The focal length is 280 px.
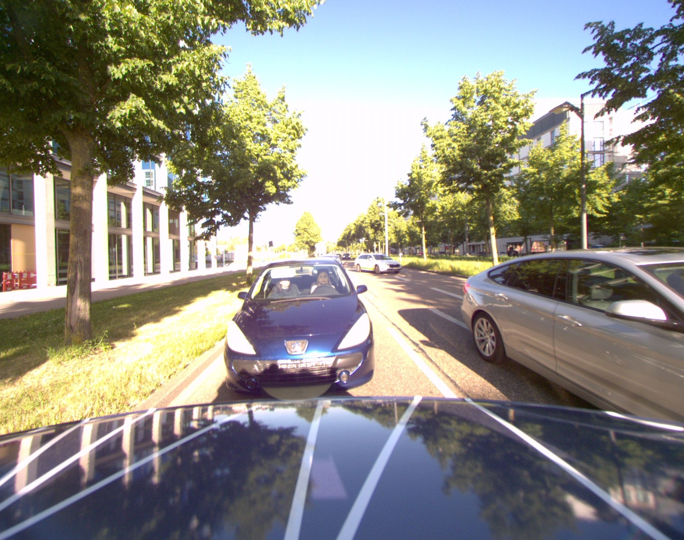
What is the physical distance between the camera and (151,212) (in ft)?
92.1

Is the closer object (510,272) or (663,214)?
(510,272)

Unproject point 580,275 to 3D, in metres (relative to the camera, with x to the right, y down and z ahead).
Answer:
(2.22, 0.05, 2.83)

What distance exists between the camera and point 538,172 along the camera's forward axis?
2504cm

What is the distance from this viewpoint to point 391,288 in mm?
12957

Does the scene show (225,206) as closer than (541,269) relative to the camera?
No

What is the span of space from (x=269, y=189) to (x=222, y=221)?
4.51 m

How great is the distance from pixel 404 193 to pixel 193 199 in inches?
698

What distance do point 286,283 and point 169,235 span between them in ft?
85.4

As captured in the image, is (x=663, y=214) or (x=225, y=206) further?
(x=663, y=214)

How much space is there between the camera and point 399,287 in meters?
13.3

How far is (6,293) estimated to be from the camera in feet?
43.4

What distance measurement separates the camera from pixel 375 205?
143 ft

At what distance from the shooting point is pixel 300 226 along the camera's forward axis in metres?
51.9

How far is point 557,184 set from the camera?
2681cm

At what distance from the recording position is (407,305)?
901 cm

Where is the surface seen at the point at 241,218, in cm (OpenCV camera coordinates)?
(-590, -304, 1594)

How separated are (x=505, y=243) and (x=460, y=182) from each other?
6661 cm

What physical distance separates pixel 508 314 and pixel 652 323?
1.39 metres

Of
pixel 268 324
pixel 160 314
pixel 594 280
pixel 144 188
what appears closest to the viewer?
pixel 594 280

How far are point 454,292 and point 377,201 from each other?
35.0m

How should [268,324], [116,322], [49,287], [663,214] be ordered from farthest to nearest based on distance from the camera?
[663,214], [49,287], [116,322], [268,324]

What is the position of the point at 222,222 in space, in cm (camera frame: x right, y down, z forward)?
(-666, -265, 1516)
